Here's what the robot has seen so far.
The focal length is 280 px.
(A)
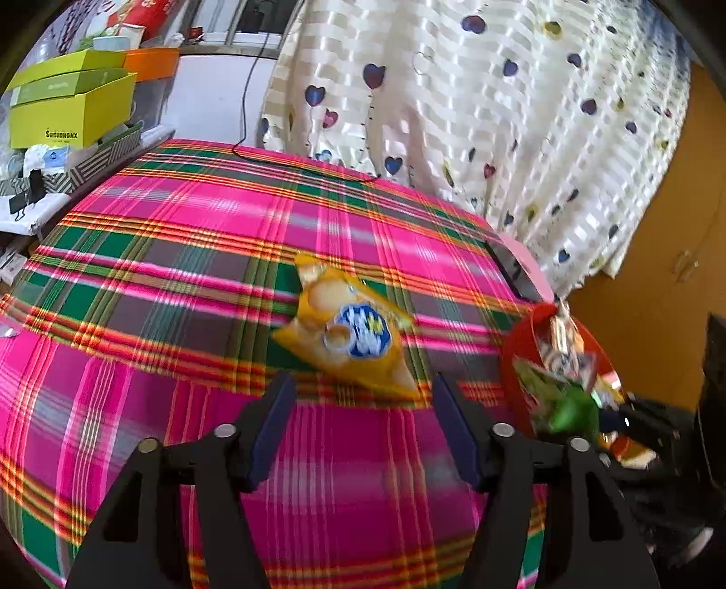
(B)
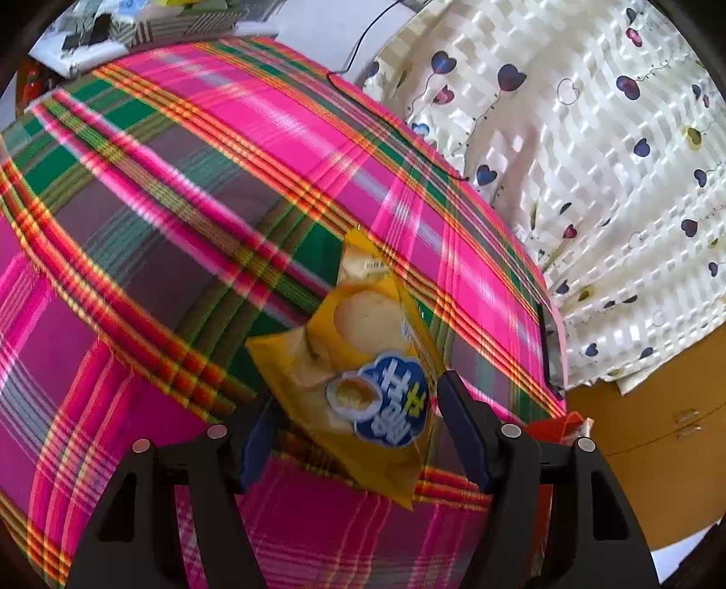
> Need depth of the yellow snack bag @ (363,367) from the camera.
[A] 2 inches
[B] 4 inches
B
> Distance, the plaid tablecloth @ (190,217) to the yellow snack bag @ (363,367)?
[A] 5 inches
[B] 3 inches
A
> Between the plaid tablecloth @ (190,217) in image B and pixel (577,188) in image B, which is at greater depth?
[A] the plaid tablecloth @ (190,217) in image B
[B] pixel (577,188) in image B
B
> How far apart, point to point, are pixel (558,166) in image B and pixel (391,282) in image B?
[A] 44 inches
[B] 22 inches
B
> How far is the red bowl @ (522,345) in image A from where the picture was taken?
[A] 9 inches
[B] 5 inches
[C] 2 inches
A
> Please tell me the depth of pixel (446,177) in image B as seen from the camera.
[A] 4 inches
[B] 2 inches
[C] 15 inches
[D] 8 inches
C
